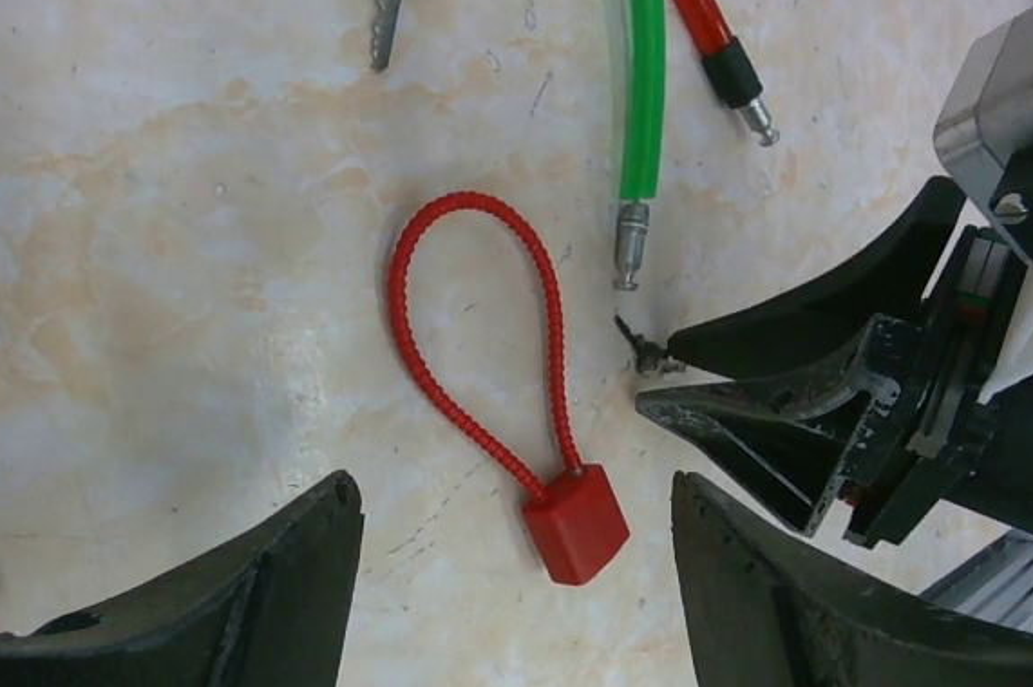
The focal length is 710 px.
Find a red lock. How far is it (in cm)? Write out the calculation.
Pixel: (579, 530)
Edges: (556, 479), (599, 569)
Span in the image = sqrt((599 - 556)^2 + (569 - 479)^2) = 100 px
Physical span ≈ 3.4 cm
Distance = focal length * physical span / span in the image = 710 * 3.4 / 100 = 24.1 cm
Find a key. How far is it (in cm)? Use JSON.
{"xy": [382, 47], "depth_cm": 20.2}
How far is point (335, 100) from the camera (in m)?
0.196
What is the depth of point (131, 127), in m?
0.164
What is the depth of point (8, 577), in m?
0.154
